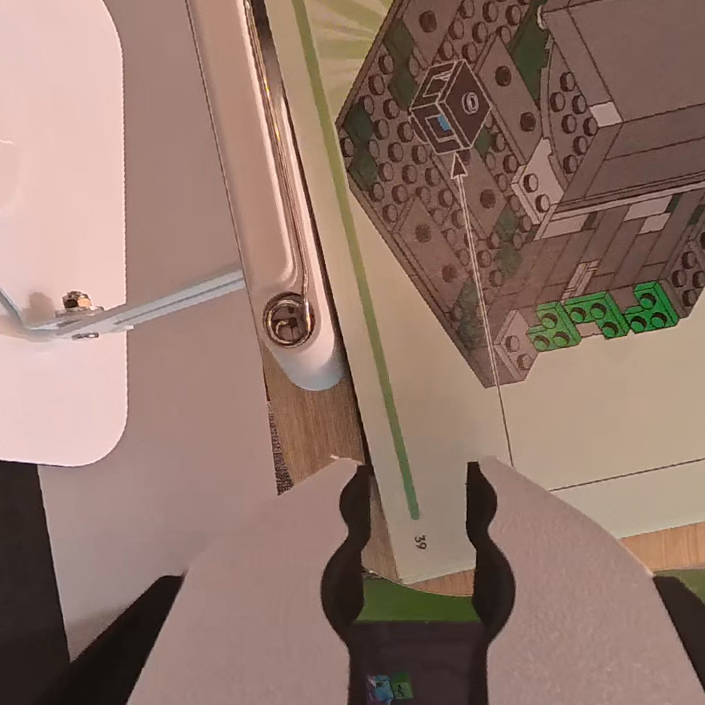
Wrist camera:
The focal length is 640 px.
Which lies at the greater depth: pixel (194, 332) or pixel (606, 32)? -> pixel (194, 332)
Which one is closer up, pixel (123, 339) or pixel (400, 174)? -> pixel (400, 174)
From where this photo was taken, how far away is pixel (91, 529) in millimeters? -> around 285 mm
